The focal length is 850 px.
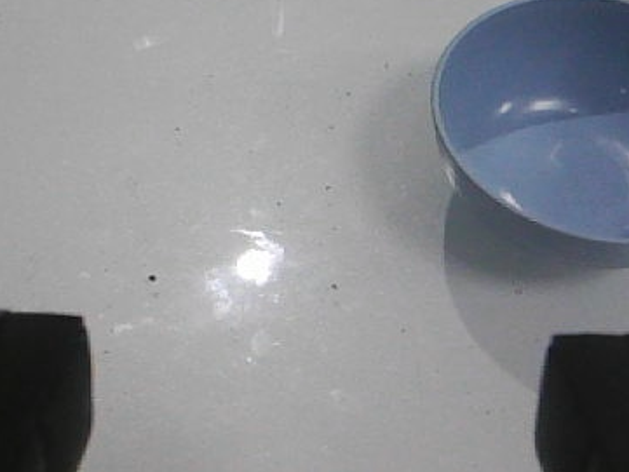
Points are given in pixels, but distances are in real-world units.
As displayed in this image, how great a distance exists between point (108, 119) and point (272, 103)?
8.0cm

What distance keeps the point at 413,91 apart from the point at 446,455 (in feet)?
0.600

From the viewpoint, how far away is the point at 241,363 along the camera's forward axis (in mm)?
343

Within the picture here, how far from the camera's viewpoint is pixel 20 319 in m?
0.108

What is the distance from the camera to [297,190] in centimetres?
38.8

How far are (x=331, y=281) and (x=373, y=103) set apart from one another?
10.3 centimetres

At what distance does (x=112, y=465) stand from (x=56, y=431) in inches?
9.35

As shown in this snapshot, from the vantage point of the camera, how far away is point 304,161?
398 mm

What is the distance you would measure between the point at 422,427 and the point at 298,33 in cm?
22.0

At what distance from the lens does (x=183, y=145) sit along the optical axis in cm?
40.4

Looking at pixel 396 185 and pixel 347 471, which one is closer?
pixel 347 471

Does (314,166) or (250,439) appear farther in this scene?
(314,166)

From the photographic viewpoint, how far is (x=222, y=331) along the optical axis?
35.0cm

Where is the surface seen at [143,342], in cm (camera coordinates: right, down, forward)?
(-6.9, 4.3, 34.9)

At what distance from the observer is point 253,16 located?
45.2cm

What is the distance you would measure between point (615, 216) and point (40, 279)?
0.250 meters

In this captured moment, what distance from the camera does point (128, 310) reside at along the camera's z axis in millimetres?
356

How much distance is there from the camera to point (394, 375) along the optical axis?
33.9cm

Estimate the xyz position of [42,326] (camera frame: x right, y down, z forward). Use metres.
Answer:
(-0.033, 0.011, 0.107)

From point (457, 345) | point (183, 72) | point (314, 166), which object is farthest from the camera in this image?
point (183, 72)

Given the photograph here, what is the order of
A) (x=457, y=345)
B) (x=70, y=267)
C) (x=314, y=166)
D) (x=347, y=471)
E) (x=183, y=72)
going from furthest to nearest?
1. (x=183, y=72)
2. (x=314, y=166)
3. (x=70, y=267)
4. (x=457, y=345)
5. (x=347, y=471)

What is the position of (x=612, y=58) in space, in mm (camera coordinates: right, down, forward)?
(139, -83, 392)

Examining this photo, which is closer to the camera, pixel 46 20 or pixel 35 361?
pixel 35 361
